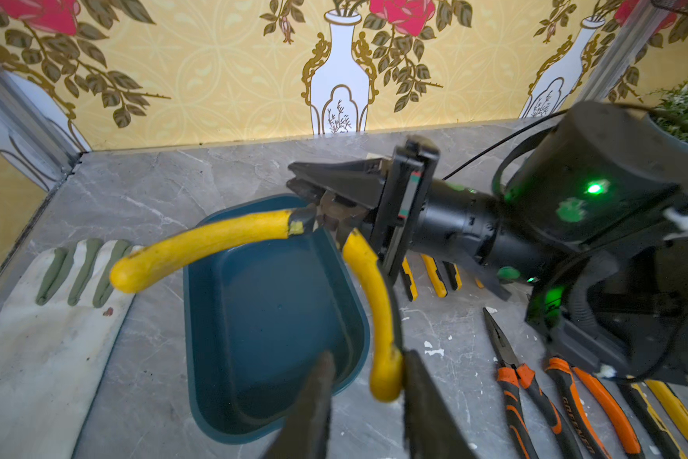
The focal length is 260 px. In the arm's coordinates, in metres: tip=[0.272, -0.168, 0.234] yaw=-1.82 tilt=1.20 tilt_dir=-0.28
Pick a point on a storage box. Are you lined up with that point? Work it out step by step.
Storage box: pixel (270, 315)
Going straight down, the gripper lands at: (346, 429)
Gap right in the image ≈ -0.098 m
Gap up in the image ≈ 0.106 m
Image right, in the arm's axes = (cos(yaw), sin(yaw)) = (cos(-1.82), sin(-1.82)) = (-0.247, -0.969)
Image up, in the arm's axes = (-sin(yaw), cos(yaw)) = (0.969, -0.247)
Move = gap right × image right + gap up × image up = -0.098 × (-0.247, -0.969) + 0.106 × (0.969, -0.247) = (0.127, 0.069) m
Goal = tip + move = (0.272, -0.168) + (0.127, 0.069) = (0.399, -0.099) m
Distance to move = √(0.127² + 0.069²) = 0.145 m
Lined up (within 0.02 m)? 0.145 ≥ 0.02, so no
